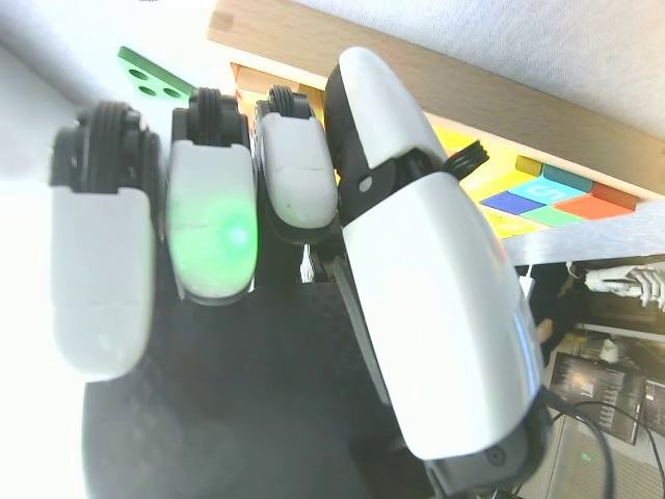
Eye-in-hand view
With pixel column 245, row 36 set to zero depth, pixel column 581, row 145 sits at two centimetres.
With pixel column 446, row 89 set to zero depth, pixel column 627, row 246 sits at eighteen centimetres.
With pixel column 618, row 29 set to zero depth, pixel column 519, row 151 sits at four centimetres.
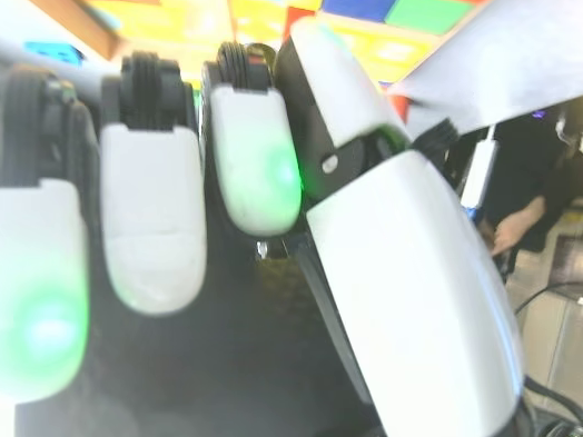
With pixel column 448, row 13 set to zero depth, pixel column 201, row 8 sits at three centimetres.
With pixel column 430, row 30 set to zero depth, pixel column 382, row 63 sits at five centimetres.
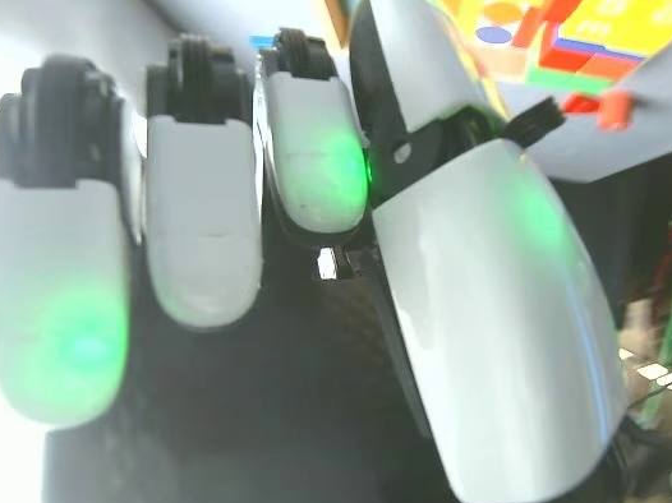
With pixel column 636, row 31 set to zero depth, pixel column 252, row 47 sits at twenty-one centimetres.
